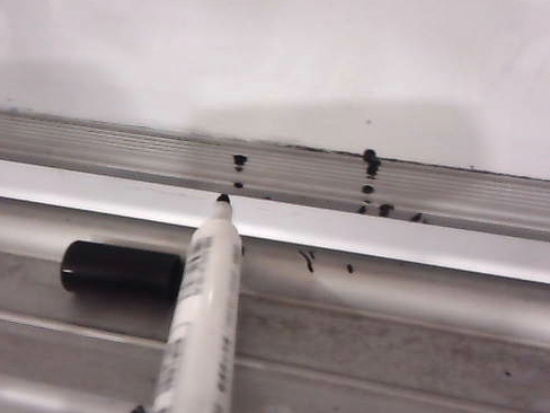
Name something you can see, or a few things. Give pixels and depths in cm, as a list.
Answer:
- whiteboard tray (423, 330): 14.0 cm
- marker (200, 345): 9.5 cm
- black cap (121, 266): 14.5 cm

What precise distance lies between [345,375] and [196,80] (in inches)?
3.43

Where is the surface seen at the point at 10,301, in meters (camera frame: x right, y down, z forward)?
(-0.075, 0.027, 0.142)

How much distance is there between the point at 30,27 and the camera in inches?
5.50

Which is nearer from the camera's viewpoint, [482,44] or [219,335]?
[219,335]

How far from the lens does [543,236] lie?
144 millimetres

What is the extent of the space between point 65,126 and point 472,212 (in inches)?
4.83

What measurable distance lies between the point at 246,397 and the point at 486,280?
0.247 ft

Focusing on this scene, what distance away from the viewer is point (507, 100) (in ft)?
0.43

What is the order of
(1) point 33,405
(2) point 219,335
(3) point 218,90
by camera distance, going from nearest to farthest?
(2) point 219,335, (1) point 33,405, (3) point 218,90

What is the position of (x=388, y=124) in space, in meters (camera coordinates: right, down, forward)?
(0.030, -0.022, 0.140)

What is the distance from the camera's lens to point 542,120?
5.23 inches

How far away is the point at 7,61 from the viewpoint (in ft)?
0.48

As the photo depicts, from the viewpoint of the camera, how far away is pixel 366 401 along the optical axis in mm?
122

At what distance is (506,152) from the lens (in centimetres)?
13.9

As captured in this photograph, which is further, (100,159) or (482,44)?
(100,159)

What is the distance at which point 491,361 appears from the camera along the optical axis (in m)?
0.13

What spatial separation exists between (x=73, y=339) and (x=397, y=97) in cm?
10.6
